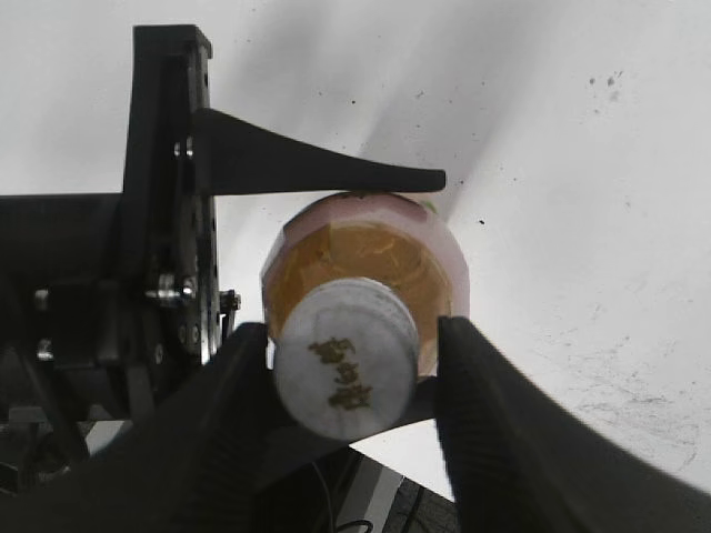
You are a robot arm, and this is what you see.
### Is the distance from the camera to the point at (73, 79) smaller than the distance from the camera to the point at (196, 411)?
No.

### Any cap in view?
Yes.

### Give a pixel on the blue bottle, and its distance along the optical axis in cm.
Not in frame.

